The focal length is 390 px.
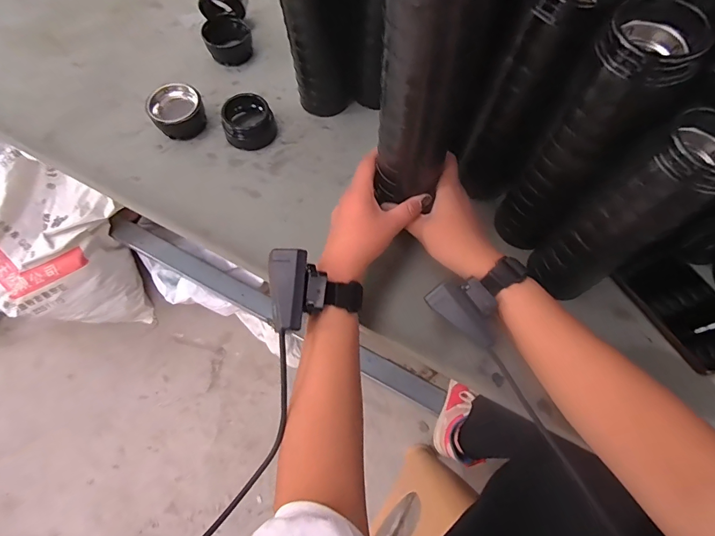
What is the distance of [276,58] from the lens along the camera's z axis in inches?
21.49

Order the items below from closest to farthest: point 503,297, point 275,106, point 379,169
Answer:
point 503,297
point 379,169
point 275,106

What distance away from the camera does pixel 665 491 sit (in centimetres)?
26.1

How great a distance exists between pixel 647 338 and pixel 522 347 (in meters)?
0.162

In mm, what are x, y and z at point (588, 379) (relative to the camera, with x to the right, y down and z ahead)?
(177, 86, 300)

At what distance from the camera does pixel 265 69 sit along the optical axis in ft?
1.768

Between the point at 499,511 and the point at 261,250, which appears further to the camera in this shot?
the point at 499,511

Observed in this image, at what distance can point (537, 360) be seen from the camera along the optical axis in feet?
1.085

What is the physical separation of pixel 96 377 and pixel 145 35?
89.2cm

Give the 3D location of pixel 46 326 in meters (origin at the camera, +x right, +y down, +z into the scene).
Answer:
(-0.814, 0.153, 1.039)

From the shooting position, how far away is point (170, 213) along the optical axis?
1.476 feet

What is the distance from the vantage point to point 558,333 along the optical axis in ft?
1.033

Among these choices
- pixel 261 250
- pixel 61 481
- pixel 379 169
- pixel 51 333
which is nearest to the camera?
pixel 379 169

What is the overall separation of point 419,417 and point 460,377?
650 mm

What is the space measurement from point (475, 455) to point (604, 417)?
1.481ft

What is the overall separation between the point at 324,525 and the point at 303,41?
446 millimetres

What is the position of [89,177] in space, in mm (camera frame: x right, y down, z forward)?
(-313, -106, 465)

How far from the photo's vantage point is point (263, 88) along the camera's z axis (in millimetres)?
526

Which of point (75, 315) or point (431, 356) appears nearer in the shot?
point (431, 356)

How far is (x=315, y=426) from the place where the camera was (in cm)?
31.9

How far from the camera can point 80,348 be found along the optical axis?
1074 mm

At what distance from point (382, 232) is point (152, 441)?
921 millimetres

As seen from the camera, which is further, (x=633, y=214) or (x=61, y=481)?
(x=61, y=481)
